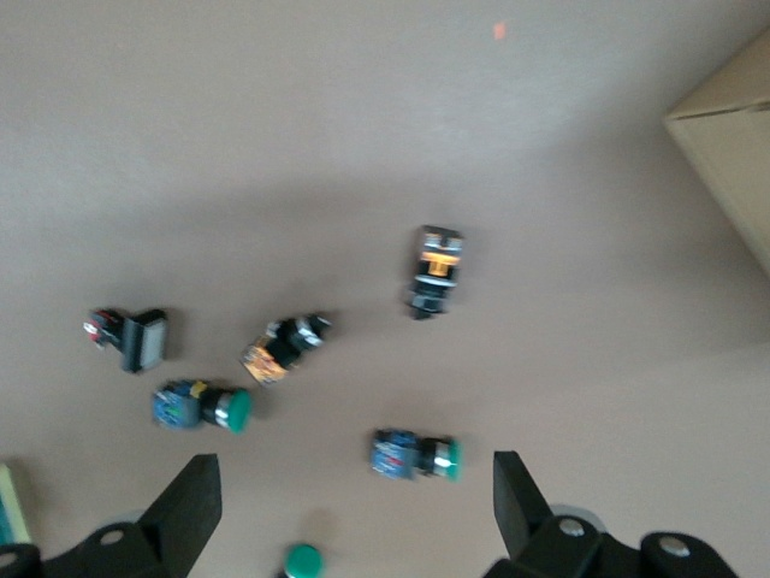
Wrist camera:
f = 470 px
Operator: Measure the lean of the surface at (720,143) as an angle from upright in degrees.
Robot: Approx. 0°
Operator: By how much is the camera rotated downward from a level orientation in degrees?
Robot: Approx. 74°
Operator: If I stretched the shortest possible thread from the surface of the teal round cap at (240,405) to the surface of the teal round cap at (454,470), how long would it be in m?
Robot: Approx. 0.184 m
